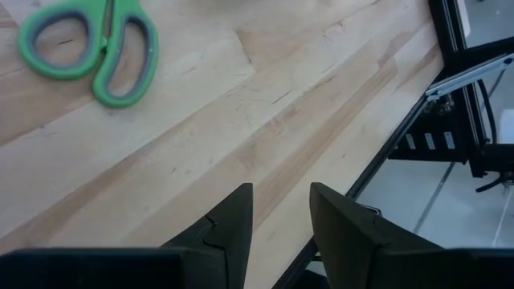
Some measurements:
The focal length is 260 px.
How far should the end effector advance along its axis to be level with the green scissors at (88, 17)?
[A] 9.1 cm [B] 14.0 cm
[A]
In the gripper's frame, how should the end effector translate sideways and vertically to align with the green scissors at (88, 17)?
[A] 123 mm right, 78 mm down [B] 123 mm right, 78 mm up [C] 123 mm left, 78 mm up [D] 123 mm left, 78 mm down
[C]
